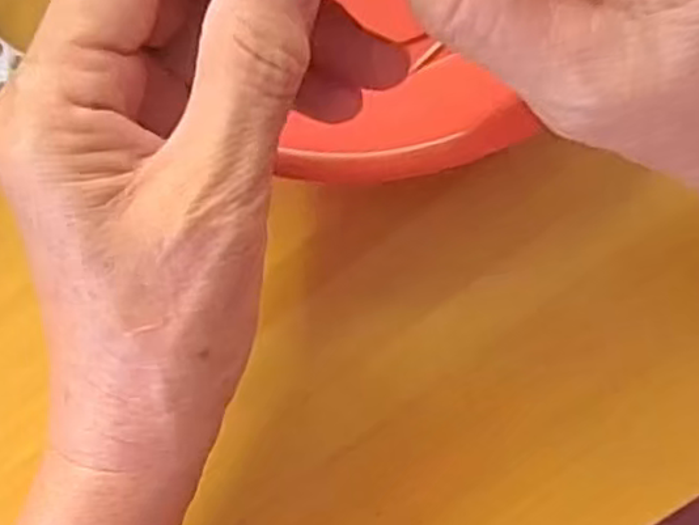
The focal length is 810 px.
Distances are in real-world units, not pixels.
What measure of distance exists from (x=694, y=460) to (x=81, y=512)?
0.184m

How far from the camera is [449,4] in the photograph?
0.176 meters

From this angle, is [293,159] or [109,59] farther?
[293,159]

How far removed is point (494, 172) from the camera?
0.271 metres

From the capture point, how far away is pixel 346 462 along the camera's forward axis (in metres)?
0.260

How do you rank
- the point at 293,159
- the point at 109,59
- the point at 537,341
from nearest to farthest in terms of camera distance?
the point at 109,59 < the point at 293,159 < the point at 537,341

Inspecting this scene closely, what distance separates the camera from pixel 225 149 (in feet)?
0.552

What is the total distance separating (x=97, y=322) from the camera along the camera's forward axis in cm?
17.3

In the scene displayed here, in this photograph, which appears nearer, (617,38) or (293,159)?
(617,38)

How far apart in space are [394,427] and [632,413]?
0.234 ft

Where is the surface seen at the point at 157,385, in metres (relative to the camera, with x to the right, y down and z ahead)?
(-0.043, 0.028, 0.175)

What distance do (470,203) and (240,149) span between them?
11.6 centimetres

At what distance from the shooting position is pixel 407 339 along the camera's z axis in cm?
26.7

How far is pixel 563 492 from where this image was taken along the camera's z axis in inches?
10.31

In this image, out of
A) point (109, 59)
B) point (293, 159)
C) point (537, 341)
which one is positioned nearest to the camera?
point (109, 59)

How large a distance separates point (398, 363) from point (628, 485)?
3.08 inches

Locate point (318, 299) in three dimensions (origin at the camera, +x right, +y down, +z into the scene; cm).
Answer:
(-1.1, 1.3, 26.6)

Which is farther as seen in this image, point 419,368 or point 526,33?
point 419,368

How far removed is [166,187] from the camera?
0.167 m

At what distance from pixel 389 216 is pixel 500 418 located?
0.073 meters

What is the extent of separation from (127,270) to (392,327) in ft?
0.386

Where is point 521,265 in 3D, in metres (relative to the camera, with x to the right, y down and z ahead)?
(0.052, 0.003, 0.270)

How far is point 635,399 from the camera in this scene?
0.265 meters
